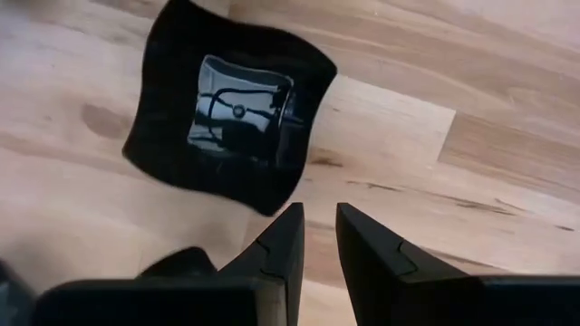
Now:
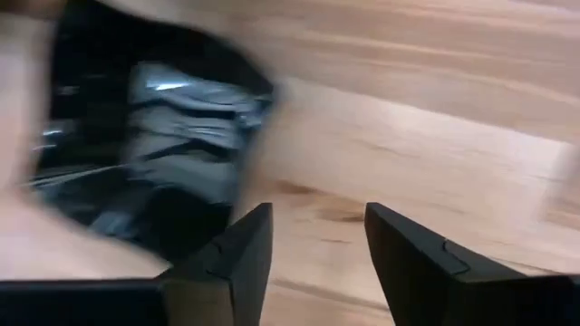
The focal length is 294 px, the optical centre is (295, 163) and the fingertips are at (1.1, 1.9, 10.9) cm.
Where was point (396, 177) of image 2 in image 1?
[348, 130]
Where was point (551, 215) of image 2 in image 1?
[443, 157]
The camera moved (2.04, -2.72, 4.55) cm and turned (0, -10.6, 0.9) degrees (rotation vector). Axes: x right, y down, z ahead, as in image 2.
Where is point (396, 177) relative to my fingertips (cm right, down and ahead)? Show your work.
Same point in image 1: (348, 130)
Lens distortion: small
With the camera's turn undone = (348, 130) rotated by (0, 10.6, -0.9) degrees = (406, 127)
Shift in y = 127 − 177 = -50 px
Pixels from centre = 127 − 163 = -36 px
Depth = (focal length × move down − pixels from centre × move ahead) ÷ shift = (294 × (-2.72) − (-36) × 4.55) ÷ (-50) = (-799.68 − (-163.8)) ÷ (-50) = -635.88 ÷ (-50) = 12.7 cm
Right of the camera = (x − centre x) × depth ÷ focal length = (396 − 295) × 12.7 ÷ 294 = 4.4 cm
Down from the camera = (y − centre y) × depth ÷ focal length = (177 − 163) × 12.7 ÷ 294 = 0.6 cm
From the fingertips = (right, down, depth) − fingertips = (4.4, 0.6, 12.7) − (1.1, 1.9, 10.9) = (3.3, -1.3, 1.8) cm
Between the fingers? no
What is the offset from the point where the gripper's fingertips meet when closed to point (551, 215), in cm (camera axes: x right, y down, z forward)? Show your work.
Same point in image 1: (443, 157)
Lens distortion: small
With the camera's turn undone = (443, 157) rotated by (0, 10.6, -0.9) degrees = (519, 153)
Shift in y = 153 − 215 = -62 px
Pixels from centre = 153 − 163 = -10 px
Depth = (focal length × move down − pixels from centre × move ahead) ÷ shift = (294 × (-2.72) − (-10) × 4.55) ÷ (-62) = (-799.68 − (-45.5)) ÷ (-62) = -754.18 ÷ (-62) = 12.2 cm
Right of the camera = (x − centre x) × depth ÷ focal length = (551 − 295) × 12.2 ÷ 294 = 10.6 cm
Down from the camera = (y − centre y) × depth ÷ focal length = (215 − 163) × 12.2 ÷ 294 = 2.2 cm
From the fingertips = (right, down, depth) − fingertips = (10.6, 2.2, 12.2) − (1.1, 1.9, 10.9) = (9.5, 0.3, 1.3) cm
Between the fingers? no
